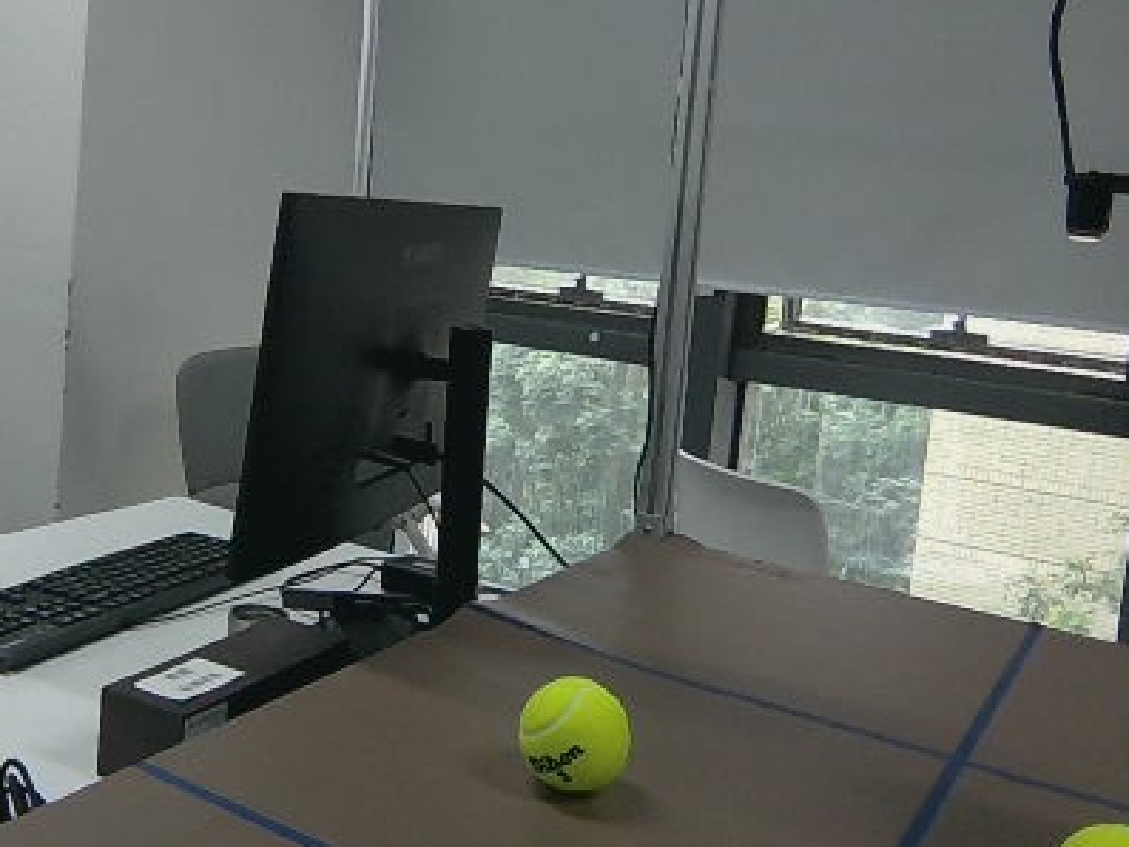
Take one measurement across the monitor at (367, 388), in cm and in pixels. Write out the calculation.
Real span: about 30.3 cm
Opposite edges: (355, 539), (384, 199)
Span in the image = sqrt((384 - 355)^2 + (539 - 199)^2) = 341 px
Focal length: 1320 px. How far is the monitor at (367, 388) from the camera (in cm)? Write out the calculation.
Distance = focal length * real span / span in the image = 1320 * 30.3 / 341 = 117.3 cm
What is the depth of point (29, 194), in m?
2.428
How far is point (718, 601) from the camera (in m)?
1.328
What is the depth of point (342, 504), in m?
1.148
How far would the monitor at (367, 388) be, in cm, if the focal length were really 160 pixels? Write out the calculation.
Distance = focal length * real span / span in the image = 160 * 30.3 / 341 = 14.2 cm
